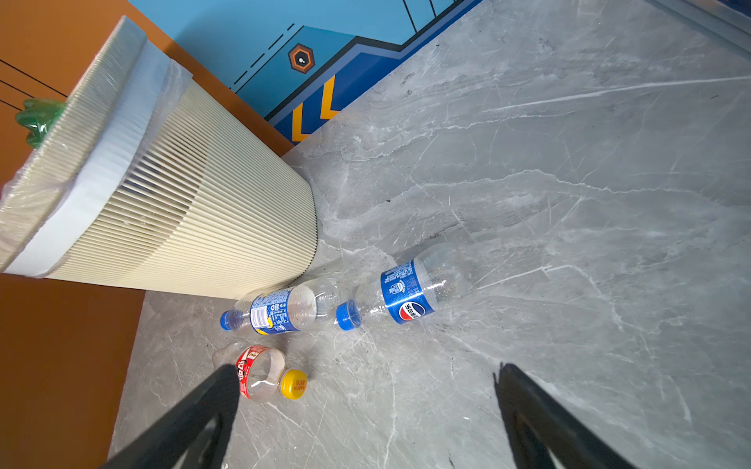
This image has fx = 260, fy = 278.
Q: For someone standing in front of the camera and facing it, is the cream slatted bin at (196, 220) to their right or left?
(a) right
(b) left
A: a
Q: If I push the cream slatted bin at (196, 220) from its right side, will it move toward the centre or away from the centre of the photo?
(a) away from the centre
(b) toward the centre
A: a
